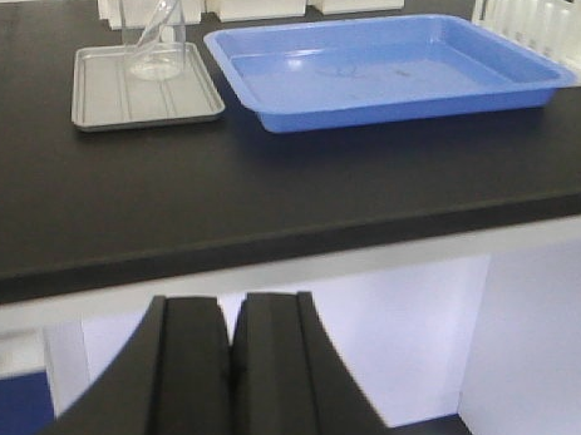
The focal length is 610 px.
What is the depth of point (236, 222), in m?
0.441
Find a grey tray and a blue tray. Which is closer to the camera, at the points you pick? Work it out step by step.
Grey tray: pixel (112, 99), depth ≈ 63.5 cm
Blue tray: pixel (343, 73), depth ≈ 70.1 cm
Comparison: 63.5 < 70.1
Answer: grey tray
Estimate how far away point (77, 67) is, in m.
0.704
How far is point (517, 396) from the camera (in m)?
1.009
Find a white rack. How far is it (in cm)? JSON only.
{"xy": [575, 30], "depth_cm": 66.2}
